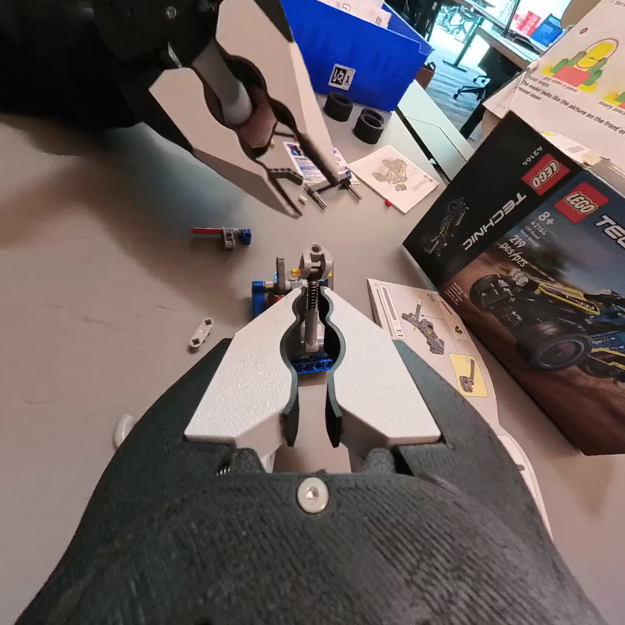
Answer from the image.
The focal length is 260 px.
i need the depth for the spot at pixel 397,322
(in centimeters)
23.6 centimeters

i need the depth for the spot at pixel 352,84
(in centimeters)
45.6 centimeters

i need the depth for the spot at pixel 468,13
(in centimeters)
395.3 centimeters

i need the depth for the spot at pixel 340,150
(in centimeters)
37.9 centimeters

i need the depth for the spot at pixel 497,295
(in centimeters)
23.7 centimeters

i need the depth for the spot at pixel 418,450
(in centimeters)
6.1 centimeters

